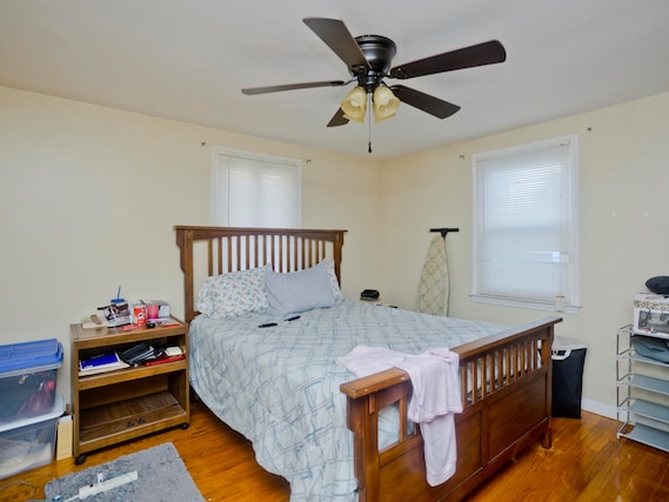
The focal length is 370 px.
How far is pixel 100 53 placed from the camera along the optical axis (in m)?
1.99

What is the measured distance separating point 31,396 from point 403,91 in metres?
2.74

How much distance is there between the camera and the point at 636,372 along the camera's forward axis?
104 inches

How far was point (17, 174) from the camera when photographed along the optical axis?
247 centimetres

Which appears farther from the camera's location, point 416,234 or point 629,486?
point 416,234

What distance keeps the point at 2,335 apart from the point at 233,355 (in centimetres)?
156

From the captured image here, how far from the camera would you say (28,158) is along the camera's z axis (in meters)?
2.50

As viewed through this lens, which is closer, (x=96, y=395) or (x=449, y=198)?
(x=96, y=395)

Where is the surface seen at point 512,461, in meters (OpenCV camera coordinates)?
(1.06, 1.26, 2.18)

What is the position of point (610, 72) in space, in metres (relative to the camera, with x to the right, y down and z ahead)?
(1.66, -1.07, 2.18)

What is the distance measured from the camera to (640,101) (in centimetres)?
260

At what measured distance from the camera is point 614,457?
2.24 metres

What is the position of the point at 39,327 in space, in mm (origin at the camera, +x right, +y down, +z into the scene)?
(-2031, 526, 2547)

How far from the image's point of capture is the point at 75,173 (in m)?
2.67

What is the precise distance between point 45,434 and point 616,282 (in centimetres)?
401

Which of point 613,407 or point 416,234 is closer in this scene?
point 613,407

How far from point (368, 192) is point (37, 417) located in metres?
3.60

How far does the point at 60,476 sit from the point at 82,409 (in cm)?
70

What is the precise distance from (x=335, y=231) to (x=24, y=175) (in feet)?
8.69

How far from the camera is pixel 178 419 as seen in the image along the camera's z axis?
8.60 feet

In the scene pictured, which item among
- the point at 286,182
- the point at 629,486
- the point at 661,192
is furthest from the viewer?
the point at 286,182

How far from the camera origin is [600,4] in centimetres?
156

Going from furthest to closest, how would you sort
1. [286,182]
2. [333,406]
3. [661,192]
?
[286,182], [661,192], [333,406]
